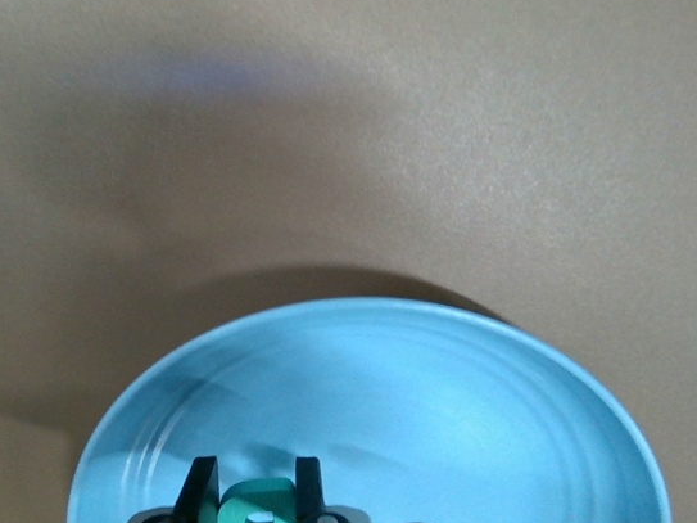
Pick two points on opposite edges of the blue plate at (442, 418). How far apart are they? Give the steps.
Real size ≈ 16.2 cm
Opposite edges: (117, 401), (661, 478)
Size in the image = √((661 - 117)² + (478 - 401)²) = 549 px
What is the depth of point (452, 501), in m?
0.177
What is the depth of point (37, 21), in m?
0.138
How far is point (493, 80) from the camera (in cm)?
13.6
